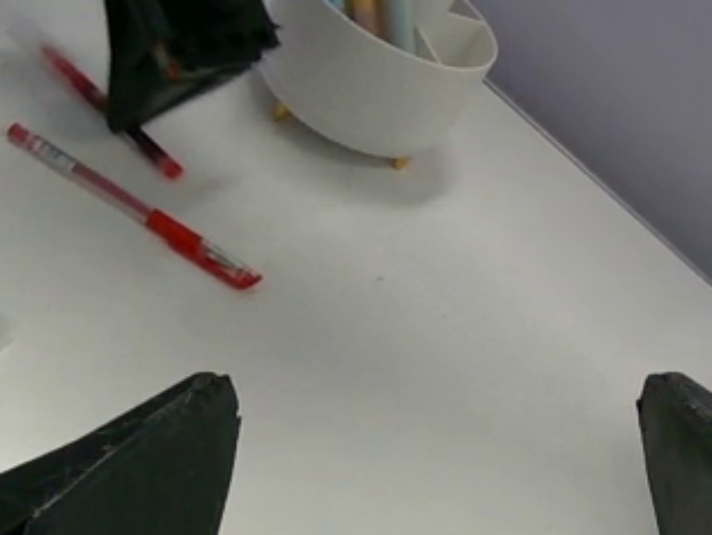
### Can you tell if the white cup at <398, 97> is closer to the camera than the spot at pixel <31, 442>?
no

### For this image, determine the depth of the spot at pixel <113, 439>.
about 11.4 centimeters

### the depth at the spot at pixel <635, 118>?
about 78.9 centimeters

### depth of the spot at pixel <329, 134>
about 59.5 centimeters

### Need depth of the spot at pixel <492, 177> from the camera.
about 68.9 centimeters

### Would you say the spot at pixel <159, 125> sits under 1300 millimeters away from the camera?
yes

